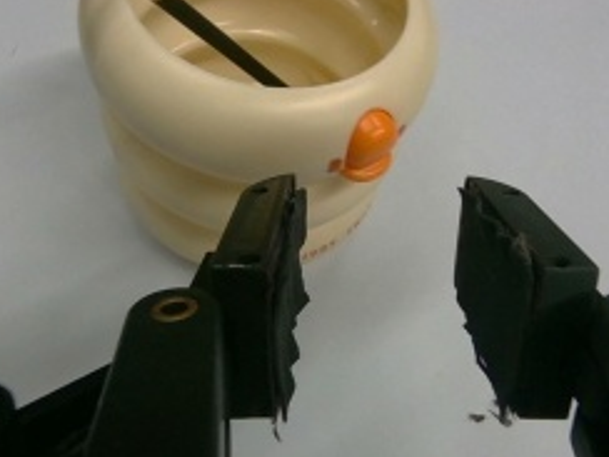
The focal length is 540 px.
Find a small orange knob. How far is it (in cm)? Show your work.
Pixel: (375, 136)
Opposite edges: (361, 180), (382, 111)
Apparent span = sqrt((382 - 361)**2 + (180 - 111)**2) = 72 px
True span ~ 2.0 cm
Distance from the camera = focal length * true span / apparent span = 540 * 2.0 / 72 = 15.0 cm
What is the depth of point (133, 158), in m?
0.162
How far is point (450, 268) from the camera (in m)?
0.229
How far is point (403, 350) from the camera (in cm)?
20.9
